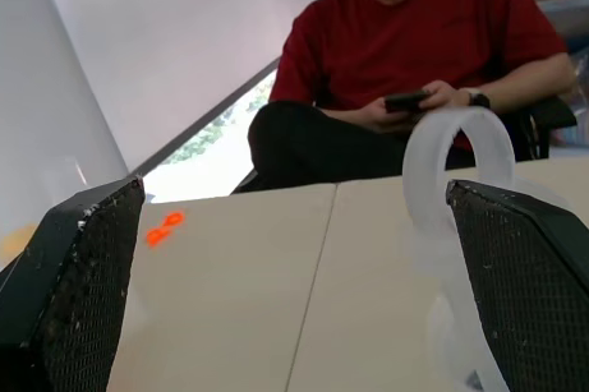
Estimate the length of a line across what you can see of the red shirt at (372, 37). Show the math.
Physical span ≈ 53.2 cm
Opposite edges: (282, 54), (537, 7)
Span in the image = √((537 - 282)² + (54 - 7)²) = 259 px
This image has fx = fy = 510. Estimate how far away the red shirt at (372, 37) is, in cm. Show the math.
Distance from the camera = focal length · physical span / span in the image = 510 · 53.2 / 259 = 104.8 cm
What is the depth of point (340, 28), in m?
1.10
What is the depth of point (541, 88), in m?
0.98
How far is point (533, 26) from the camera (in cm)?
99.6
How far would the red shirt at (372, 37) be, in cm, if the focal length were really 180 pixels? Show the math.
Distance from the camera = focal length · physical span / span in the image = 180 · 53.2 / 259 = 37.0 cm
